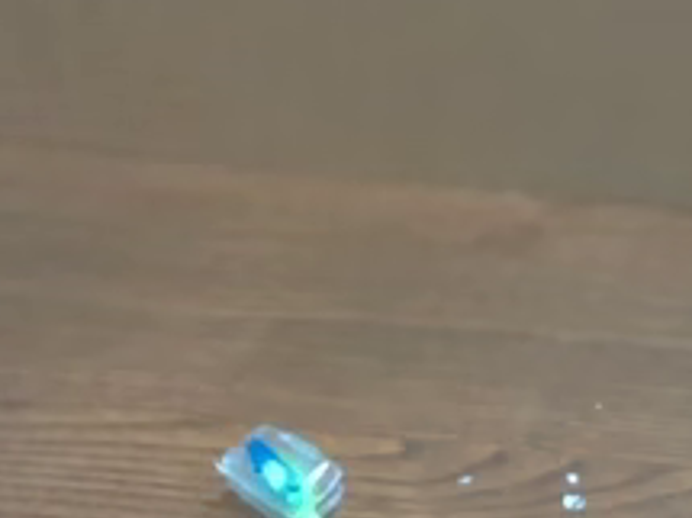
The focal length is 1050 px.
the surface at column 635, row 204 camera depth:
23.7 inches
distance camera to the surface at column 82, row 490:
15.4 inches
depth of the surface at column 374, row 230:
22.8 inches
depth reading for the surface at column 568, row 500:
14.4 inches
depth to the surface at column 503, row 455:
15.4 inches
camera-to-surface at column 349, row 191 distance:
24.6 inches
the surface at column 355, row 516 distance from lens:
14.4 inches
